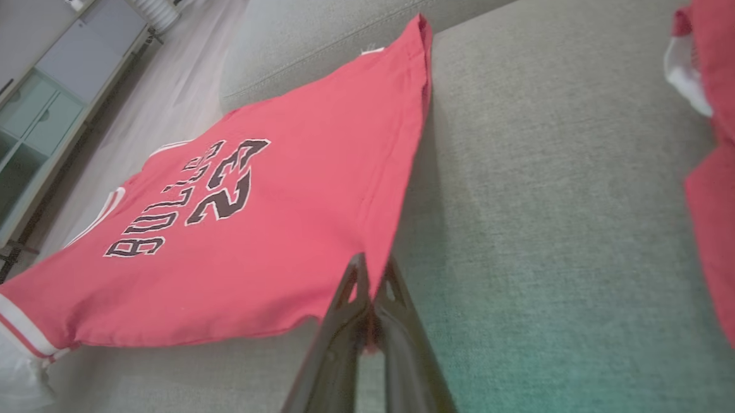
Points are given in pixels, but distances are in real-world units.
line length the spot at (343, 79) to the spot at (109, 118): 2.71 metres.
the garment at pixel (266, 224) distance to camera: 0.19 metres.
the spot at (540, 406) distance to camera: 0.10 metres.
